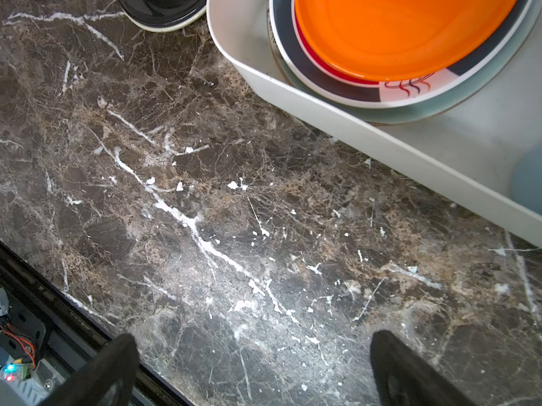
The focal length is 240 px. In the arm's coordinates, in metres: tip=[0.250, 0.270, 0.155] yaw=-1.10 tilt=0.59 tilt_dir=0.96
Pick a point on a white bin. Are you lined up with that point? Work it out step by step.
White bin: pixel (460, 150)
Going straight down, the gripper lands at: (298, 269)
Error right in the picture ≈ 0.131 m
Error up in the picture ≈ 0.097 m
Picture right, in the arm's axes = (cos(yaw), sin(yaw)) = (cos(-1.10), sin(-1.10)) = (0.454, -0.891)
Picture up, in the arm's axes = (-sin(yaw), cos(yaw)) = (0.891, 0.454)
Move = error right * picture right + error up * picture up = 0.131 * (0.454, -0.891) + 0.097 * (0.891, 0.454) = (0.146, -0.073) m
Goal = tip + move = (0.250, 0.270) + (0.146, -0.073) = (0.396, 0.197) m
Length of the move = sqrt(0.146^2 + (-0.073)^2) = 0.163 m
Lined up (within 0.02 m)? 0.163 >= 0.02, so no
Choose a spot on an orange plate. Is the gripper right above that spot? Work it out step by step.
Orange plate: pixel (381, 36)
Going straight down, the gripper lands at: (298, 269)
Error right in the picture ≈ 0.069 m
Error up in the picture ≈ 0.173 m
Picture right, in the arm's axes = (cos(yaw), sin(yaw)) = (cos(-1.10), sin(-1.10)) = (0.454, -0.891)
Picture up, in the arm's axes = (-sin(yaw), cos(yaw)) = (0.891, 0.454)
Move = error right * picture right + error up * picture up = 0.069 * (0.454, -0.891) + 0.173 * (0.891, 0.454) = (0.185, 0.017) m
Goal = tip + move = (0.250, 0.270) + (0.185, 0.017) = (0.435, 0.287) m
Length of the move = sqrt(0.185^2 + 0.017^2) = 0.186 m
Lined up (within 0.02 m)? 0.186 >= 0.02, so no
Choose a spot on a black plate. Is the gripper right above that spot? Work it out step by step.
Black plate: pixel (160, 10)
Going straight down, the gripper lands at: (298, 269)
Error right in the picture ≈ -0.144 m
Error up in the picture ≈ 0.260 m
Picture right, in the arm's axes = (cos(yaw), sin(yaw)) = (cos(-1.10), sin(-1.10)) = (0.454, -0.891)
Picture up, in the arm's axes = (-sin(yaw), cos(yaw)) = (0.891, 0.454)
Move = error right * picture right + error up * picture up = -0.144 * (0.454, -0.891) + 0.260 * (0.891, 0.454) = (0.166, 0.246) m
Goal = tip + move = (0.250, 0.270) + (0.166, 0.246) = (0.416, 0.516) m
Length of the move = sqrt(0.166^2 + 0.246^2) = 0.297 m
Lined up (within 0.02 m)? 0.297 >= 0.02, so no
